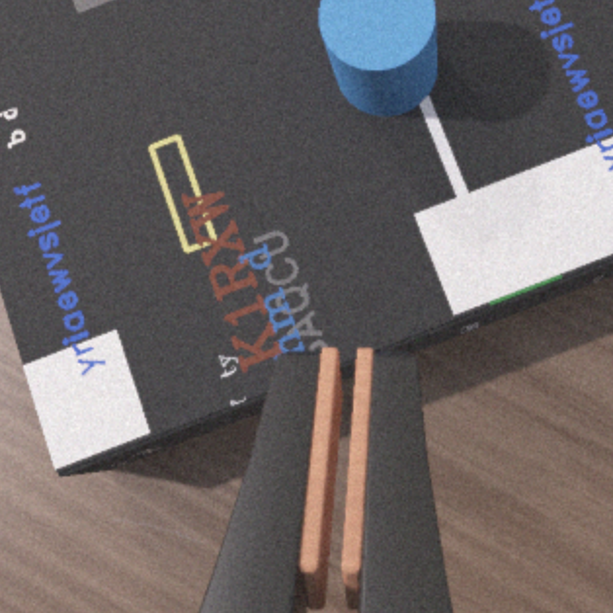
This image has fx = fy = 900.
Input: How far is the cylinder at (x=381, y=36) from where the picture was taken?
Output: 19.4 cm.
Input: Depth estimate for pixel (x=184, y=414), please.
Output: 22.1 cm.
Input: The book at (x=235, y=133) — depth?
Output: 22.8 cm.
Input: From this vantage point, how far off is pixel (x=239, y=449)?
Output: 25.2 cm.
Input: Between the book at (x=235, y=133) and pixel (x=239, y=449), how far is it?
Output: 8.6 cm.
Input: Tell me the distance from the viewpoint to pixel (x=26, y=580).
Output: 25.7 cm.
